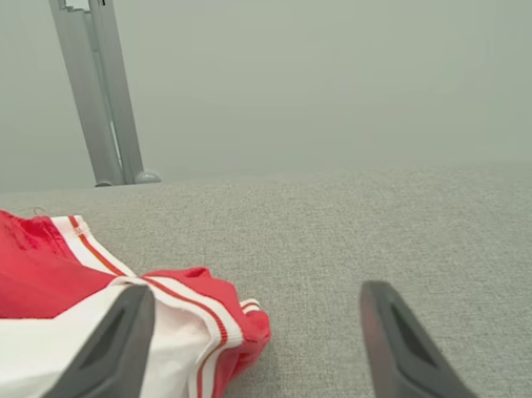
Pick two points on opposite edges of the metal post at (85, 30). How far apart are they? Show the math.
Actual size ~ 7.4 cm
Opposite edges: (58, 36), (115, 25)
Size in pixels = sqrt((115 - 58)**2 + (36 - 25)**2) = 58 px
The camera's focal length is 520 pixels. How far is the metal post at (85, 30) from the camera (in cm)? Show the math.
Depth = focal length * actual size / size in pixels = 520 * 7.4 / 58 = 66.3 cm
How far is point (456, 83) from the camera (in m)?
0.691
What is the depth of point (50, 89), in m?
0.689
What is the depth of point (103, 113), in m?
0.712
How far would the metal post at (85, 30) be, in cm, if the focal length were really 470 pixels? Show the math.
Depth = focal length * actual size / size in pixels = 470 * 7.4 / 58 = 60.0 cm
